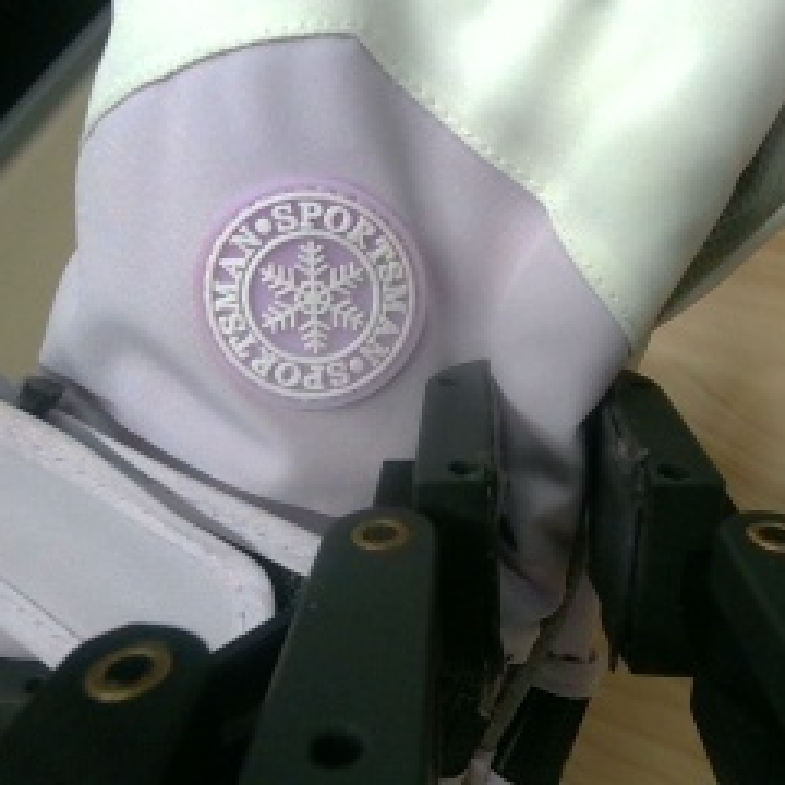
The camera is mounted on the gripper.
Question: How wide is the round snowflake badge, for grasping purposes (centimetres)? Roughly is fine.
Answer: 3 cm.

